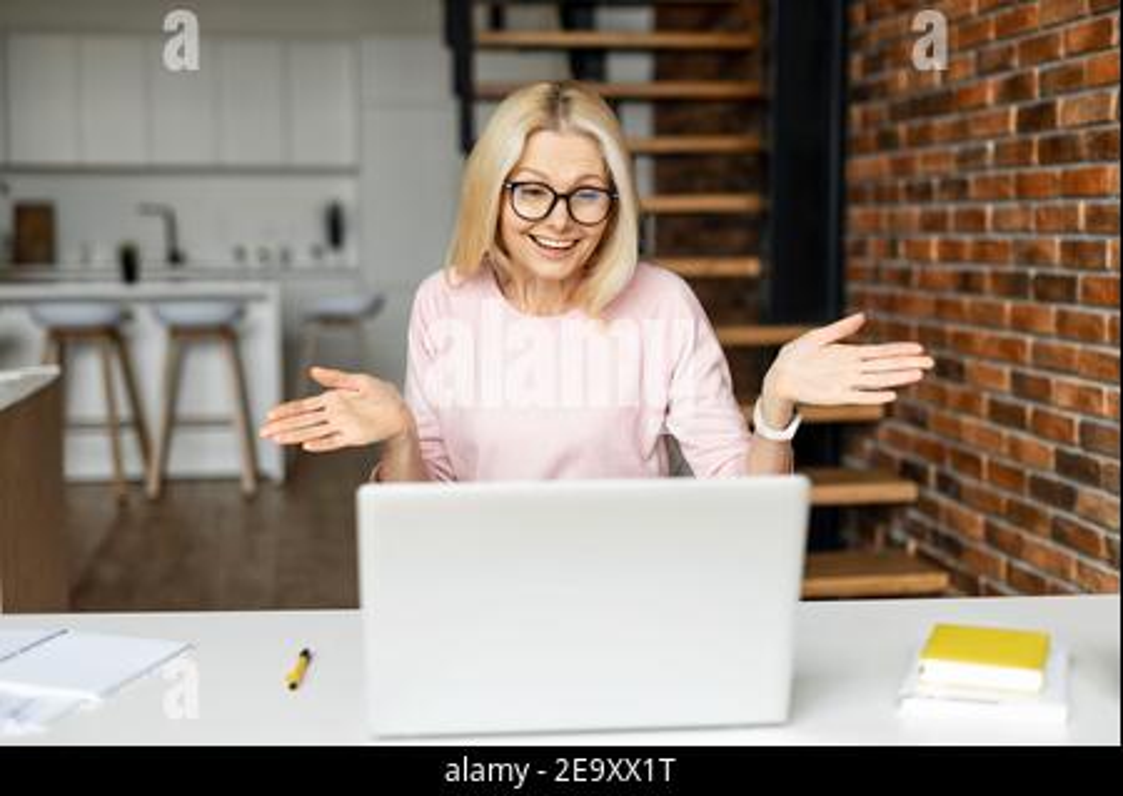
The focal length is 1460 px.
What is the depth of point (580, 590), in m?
1.203
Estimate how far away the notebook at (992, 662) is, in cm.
134.7
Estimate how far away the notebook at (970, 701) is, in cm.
131.9
